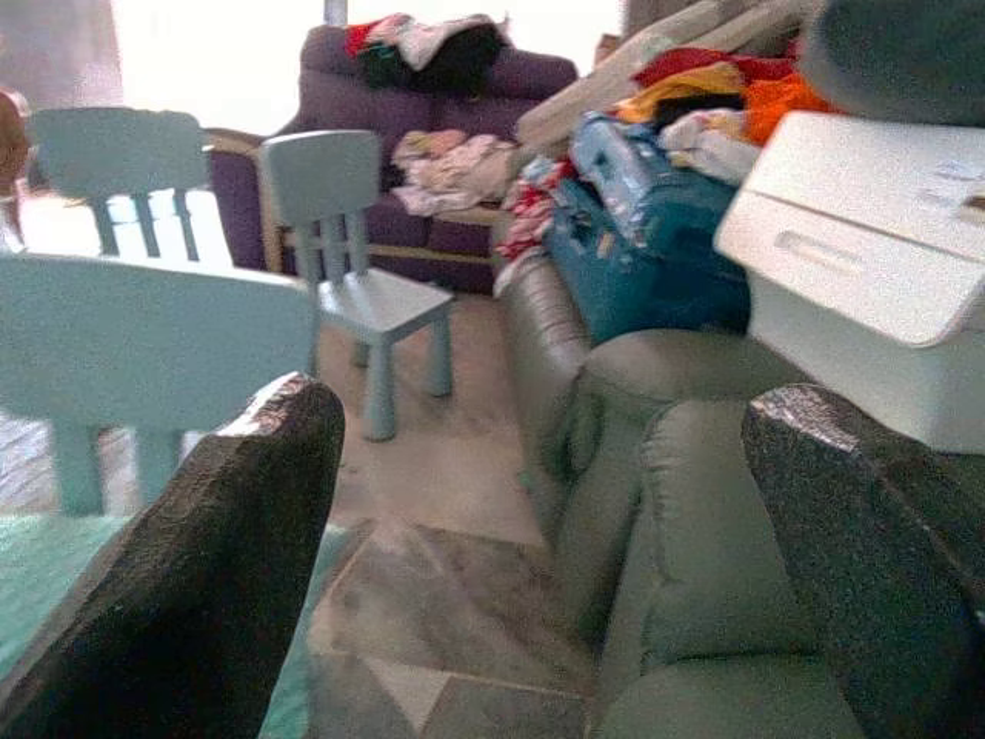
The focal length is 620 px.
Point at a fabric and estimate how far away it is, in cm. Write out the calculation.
Pixel: (719, 77)
Edges: (617, 111), (740, 73)
Span in the image = √((740 − 617)² + (111 − 73)²) = 129 px
Physical span ≈ 21.3 cm
Distance = focal length × physical span / span in the image = 620 × 21.3 / 129 = 102.4 cm
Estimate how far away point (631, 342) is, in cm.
76.5
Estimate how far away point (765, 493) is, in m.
0.10
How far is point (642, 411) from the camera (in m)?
0.68
